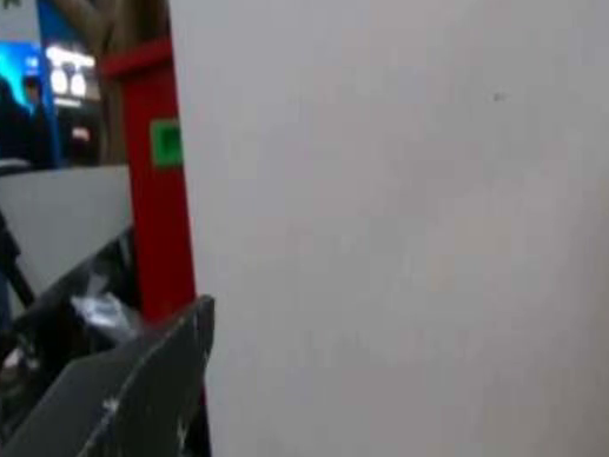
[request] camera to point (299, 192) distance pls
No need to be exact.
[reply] around 0.50 m
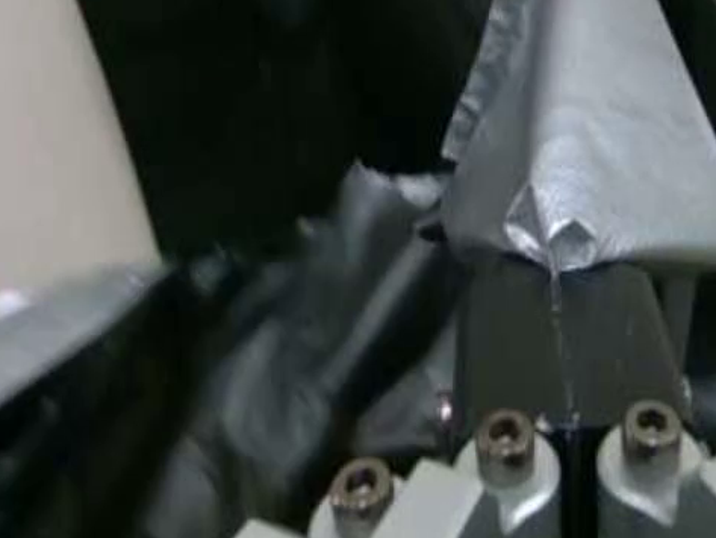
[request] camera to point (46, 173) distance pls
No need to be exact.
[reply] around 0.52 m
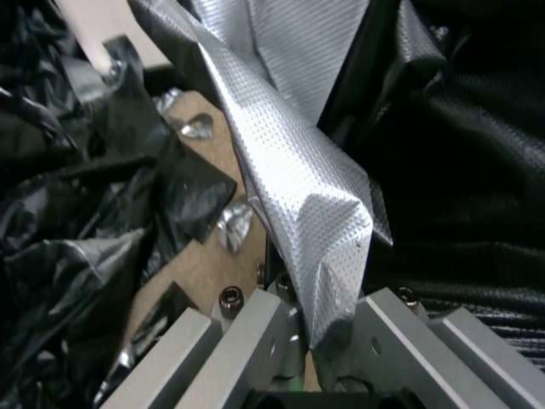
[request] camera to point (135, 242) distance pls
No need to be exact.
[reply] around 0.35 m
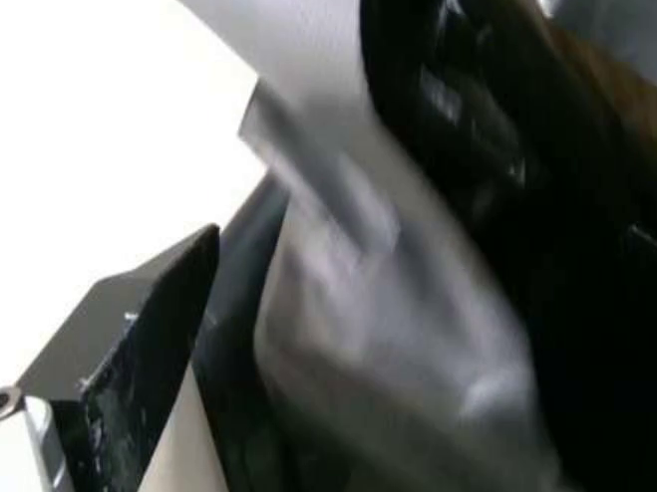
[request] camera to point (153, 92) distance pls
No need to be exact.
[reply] around 0.19 m
